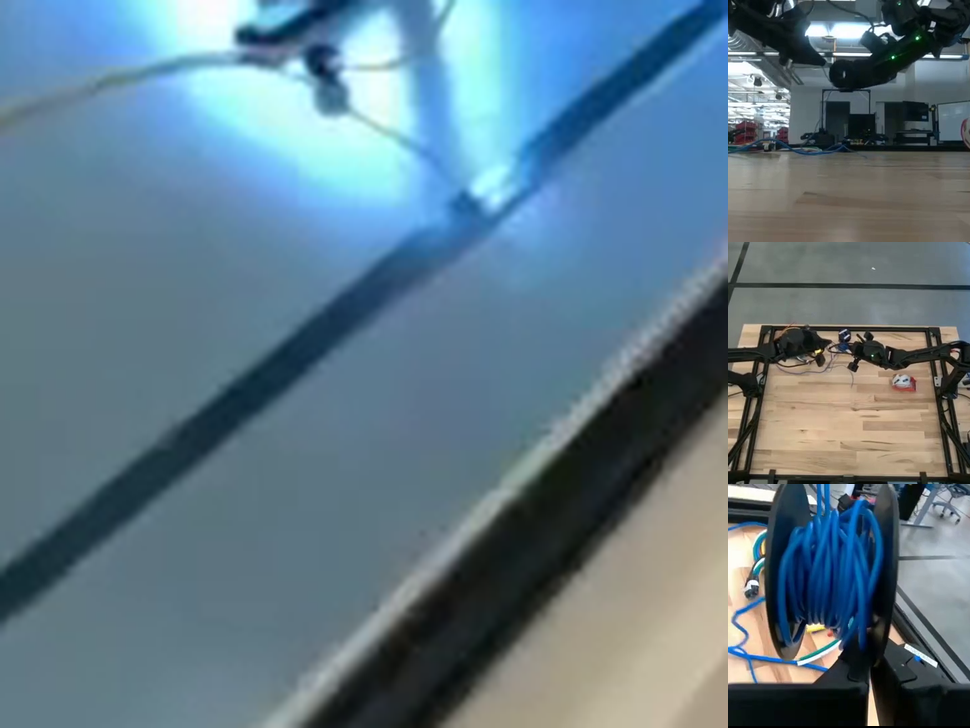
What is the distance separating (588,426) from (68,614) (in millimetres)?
1408

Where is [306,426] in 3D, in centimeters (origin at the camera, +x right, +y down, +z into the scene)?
(-6.0, 7.7, 201.4)

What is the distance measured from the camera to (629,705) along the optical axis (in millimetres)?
412

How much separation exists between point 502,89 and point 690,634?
229.6 centimetres

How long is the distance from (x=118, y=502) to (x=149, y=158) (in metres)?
0.852

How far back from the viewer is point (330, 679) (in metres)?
0.421

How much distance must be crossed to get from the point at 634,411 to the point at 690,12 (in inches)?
94.62

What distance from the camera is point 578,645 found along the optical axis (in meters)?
0.435

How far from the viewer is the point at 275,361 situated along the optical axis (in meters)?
2.141

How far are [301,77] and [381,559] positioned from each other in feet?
4.076

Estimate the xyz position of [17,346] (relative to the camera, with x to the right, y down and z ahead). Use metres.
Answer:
(-0.432, -0.018, 2.300)

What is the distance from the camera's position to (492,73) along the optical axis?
2719 mm

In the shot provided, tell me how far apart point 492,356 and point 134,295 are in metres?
0.543

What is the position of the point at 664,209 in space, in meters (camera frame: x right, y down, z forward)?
(0.420, -0.217, 2.278)

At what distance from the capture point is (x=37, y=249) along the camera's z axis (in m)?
2.504

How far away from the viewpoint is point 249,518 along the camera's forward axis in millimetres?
1888

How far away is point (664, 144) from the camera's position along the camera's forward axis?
95.62 inches

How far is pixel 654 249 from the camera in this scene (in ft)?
7.202
